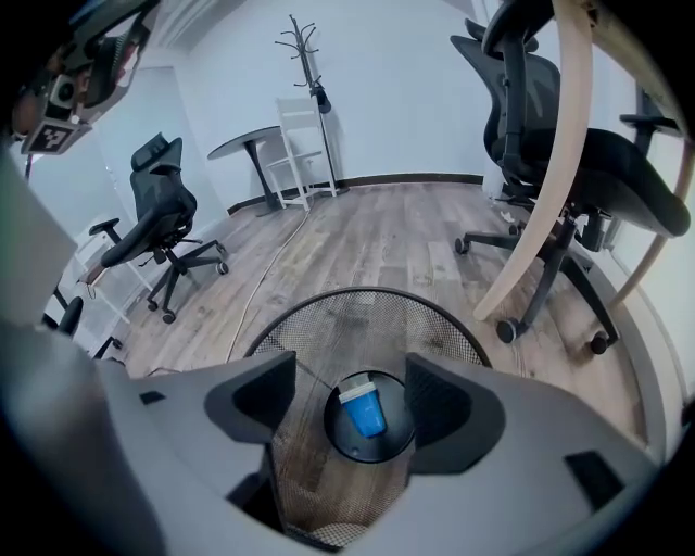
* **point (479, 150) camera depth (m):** 1.048
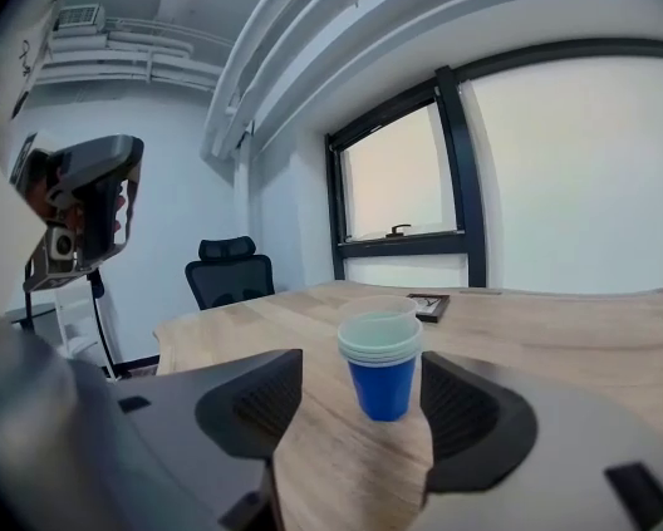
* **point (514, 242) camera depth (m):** 0.586
